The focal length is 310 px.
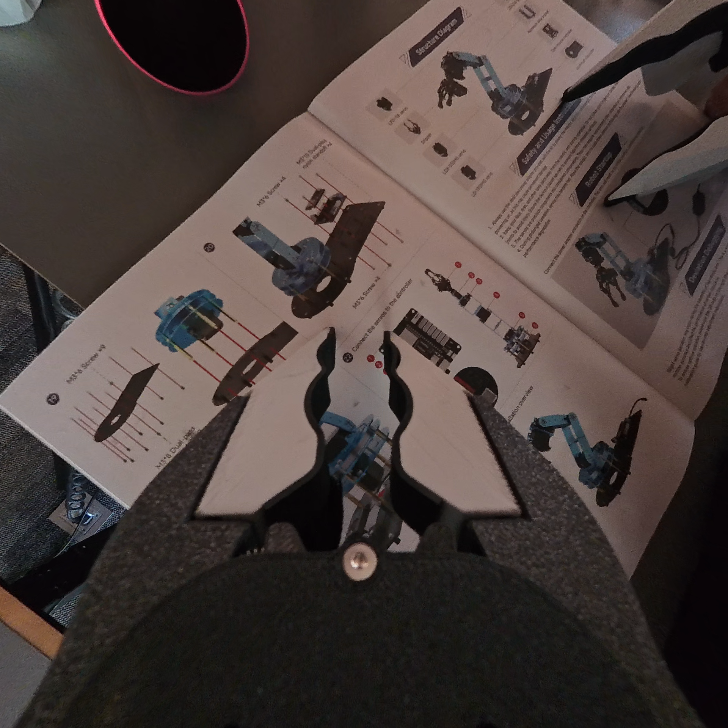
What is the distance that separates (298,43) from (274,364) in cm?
19.6

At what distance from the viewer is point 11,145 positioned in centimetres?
14.8

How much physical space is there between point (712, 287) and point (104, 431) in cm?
35.2

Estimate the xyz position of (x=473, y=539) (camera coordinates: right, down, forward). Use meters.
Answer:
(0.022, 0.036, 0.062)

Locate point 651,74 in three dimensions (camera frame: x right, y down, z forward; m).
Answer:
(0.186, -0.187, 0.197)

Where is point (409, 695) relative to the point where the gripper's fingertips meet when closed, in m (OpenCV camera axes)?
(0.006, 0.056, -0.114)

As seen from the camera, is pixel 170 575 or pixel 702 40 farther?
pixel 702 40

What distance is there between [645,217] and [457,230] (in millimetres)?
130

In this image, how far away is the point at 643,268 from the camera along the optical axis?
0.19 meters

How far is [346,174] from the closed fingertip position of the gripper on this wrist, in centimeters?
9.5

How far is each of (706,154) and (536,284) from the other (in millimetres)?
105

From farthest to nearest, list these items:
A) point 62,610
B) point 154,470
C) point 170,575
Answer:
1. point 62,610
2. point 154,470
3. point 170,575

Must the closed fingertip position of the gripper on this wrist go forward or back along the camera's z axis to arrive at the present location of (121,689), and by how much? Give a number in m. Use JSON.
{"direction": "back", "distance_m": 0.114}

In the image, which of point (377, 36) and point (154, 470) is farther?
point (377, 36)

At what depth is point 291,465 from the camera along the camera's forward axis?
0.239ft

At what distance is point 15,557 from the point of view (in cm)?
94.1

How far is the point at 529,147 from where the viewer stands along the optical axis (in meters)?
0.20

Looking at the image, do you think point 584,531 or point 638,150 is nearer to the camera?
point 584,531

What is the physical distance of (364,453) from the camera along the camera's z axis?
0.15 m

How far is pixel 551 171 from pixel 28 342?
1.52 metres

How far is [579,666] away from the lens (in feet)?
0.14

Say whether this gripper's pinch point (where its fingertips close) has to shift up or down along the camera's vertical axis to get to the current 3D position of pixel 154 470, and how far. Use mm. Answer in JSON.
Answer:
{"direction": "down", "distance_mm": 62}

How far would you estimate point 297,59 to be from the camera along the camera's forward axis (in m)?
0.18

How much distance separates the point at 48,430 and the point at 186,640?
143mm

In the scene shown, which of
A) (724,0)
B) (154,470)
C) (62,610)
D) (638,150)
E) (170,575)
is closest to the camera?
(170,575)

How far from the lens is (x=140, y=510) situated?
0.06 m

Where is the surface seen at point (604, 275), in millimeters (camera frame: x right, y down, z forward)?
(146, -54, 185)
